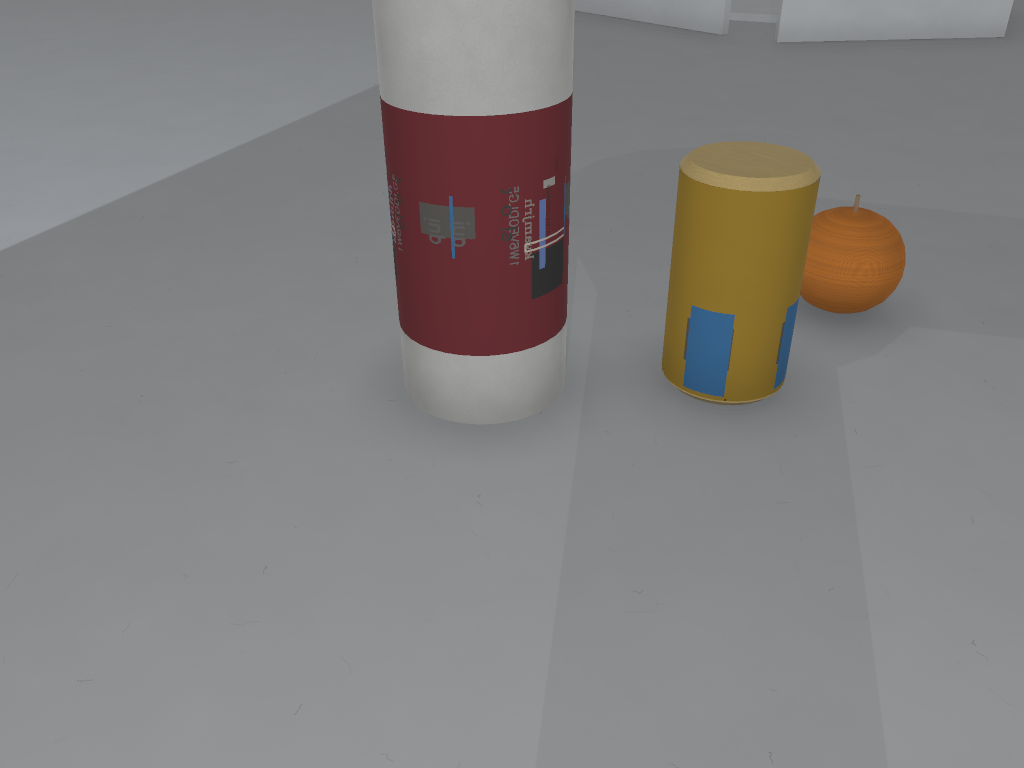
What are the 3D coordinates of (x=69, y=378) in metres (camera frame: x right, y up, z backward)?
(-0.247, 0.003, -0.494)

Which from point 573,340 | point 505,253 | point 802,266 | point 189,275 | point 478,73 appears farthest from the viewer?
point 189,275

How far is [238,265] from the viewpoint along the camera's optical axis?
2.050 feet

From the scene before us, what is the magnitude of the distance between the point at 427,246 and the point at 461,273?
0.065ft

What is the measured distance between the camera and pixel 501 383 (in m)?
0.439

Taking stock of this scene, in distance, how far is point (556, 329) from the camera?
0.446 meters

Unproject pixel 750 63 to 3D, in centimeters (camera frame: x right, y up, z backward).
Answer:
(31.7, 42.6, -117.8)

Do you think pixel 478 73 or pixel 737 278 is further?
pixel 737 278

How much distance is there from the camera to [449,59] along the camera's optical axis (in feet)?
1.178

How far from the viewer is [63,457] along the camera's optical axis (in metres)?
0.430

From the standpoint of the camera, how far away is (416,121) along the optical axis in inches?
14.89

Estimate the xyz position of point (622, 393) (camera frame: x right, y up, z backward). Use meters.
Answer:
(0.059, -0.005, -0.475)

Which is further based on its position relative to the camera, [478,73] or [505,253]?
[505,253]

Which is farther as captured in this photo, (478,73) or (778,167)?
(778,167)

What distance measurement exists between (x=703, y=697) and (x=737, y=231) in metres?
0.211

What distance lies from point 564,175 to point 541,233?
0.029 m

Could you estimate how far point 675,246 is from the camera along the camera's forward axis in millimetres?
444

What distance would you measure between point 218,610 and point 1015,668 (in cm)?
29.4

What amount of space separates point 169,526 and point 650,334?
0.289m

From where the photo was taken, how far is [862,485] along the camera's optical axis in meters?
0.405

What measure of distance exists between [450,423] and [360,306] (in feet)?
0.493

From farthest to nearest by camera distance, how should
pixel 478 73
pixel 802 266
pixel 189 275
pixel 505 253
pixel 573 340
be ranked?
1. pixel 189 275
2. pixel 573 340
3. pixel 802 266
4. pixel 505 253
5. pixel 478 73

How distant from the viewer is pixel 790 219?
41.0cm
